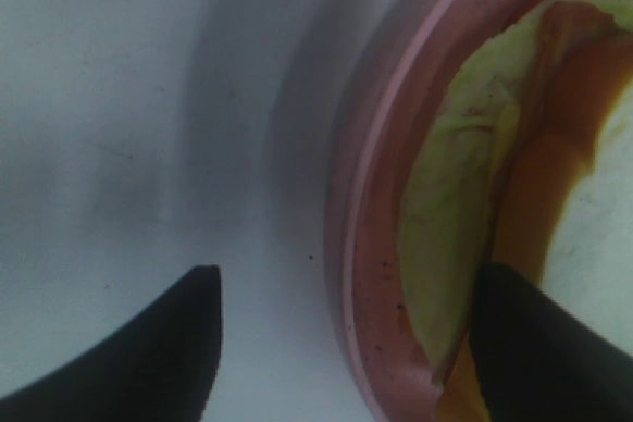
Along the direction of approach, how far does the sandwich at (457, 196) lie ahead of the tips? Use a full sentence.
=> Along the tool axis, the sandwich at (457, 196) sits beyond the tool tip by 0.046 m.
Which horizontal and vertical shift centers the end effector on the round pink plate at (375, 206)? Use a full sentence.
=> The gripper is lined up with the round pink plate at (375, 206) once it moves 0.009 m right and 0.001 m up.
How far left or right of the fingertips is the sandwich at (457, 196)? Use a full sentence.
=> To be in line with the sandwich at (457, 196), the fingertips should slide 0.034 m right.
